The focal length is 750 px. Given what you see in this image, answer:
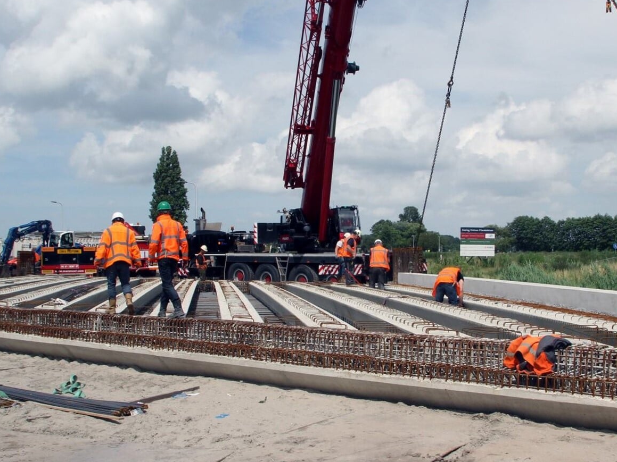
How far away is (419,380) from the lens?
7.15 m

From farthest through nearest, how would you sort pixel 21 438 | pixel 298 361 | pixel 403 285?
1. pixel 403 285
2. pixel 298 361
3. pixel 21 438

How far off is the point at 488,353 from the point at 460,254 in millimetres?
27045

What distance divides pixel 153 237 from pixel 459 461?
247 inches

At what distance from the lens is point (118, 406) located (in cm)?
738

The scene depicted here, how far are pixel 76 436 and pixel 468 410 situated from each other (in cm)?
356

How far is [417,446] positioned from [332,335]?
7.59 feet

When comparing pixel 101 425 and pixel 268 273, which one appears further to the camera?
pixel 268 273

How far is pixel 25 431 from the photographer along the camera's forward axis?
707 cm

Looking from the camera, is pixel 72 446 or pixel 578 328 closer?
pixel 72 446

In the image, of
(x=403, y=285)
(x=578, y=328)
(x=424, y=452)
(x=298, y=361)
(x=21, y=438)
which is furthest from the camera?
(x=403, y=285)

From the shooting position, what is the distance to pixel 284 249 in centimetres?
2520

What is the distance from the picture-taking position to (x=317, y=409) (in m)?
7.27

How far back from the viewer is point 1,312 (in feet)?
37.0

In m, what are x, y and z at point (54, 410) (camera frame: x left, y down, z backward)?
(2.53, 1.79, -7.59)

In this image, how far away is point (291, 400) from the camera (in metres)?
7.65

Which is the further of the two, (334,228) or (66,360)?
(334,228)

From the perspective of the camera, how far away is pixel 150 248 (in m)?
10.6

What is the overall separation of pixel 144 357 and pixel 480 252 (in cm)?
2485

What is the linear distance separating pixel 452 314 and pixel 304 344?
4.53 m

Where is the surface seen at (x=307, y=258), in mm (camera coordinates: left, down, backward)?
(26, 877, -24155)

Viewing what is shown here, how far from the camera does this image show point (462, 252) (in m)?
32.8

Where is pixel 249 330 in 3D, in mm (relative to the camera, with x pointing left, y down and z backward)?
(680, 1151, -8687)
